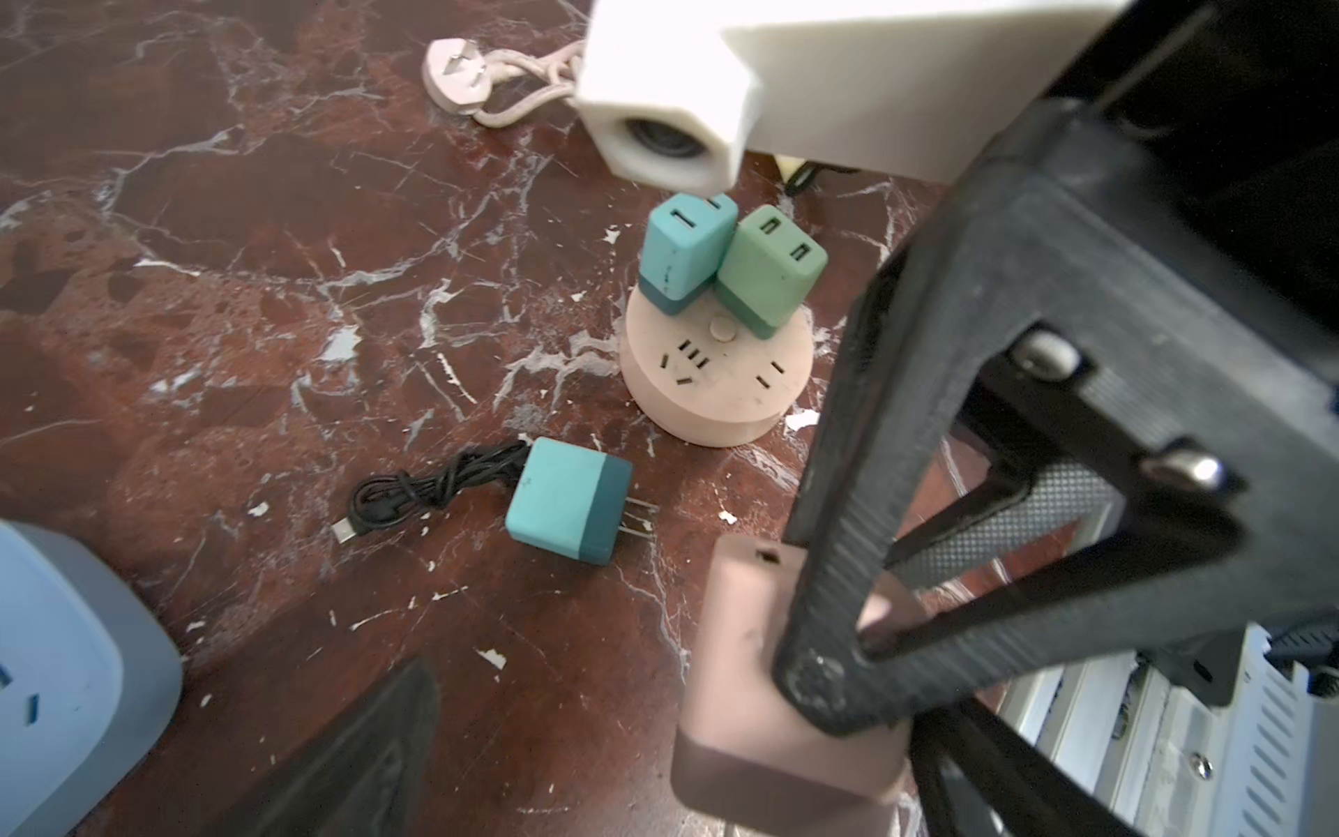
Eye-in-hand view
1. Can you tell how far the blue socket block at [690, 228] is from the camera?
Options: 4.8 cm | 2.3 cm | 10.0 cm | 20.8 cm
20.8 cm
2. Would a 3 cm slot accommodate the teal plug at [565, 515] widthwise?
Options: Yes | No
No
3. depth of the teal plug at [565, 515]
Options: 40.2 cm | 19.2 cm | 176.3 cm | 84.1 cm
19.2 cm
